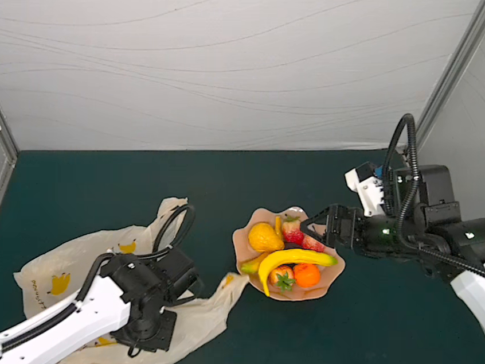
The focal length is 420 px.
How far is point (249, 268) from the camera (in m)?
0.905
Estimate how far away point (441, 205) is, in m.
0.552
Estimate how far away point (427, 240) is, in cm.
52.2
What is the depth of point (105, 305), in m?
0.514
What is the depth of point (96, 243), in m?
0.944
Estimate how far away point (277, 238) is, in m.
0.983
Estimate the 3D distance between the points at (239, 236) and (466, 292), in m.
0.538
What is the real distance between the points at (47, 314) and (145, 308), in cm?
12.5
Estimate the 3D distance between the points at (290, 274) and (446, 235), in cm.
45.3
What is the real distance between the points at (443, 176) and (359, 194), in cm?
13.8
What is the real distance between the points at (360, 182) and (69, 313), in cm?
48.3
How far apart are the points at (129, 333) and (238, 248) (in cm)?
39.6
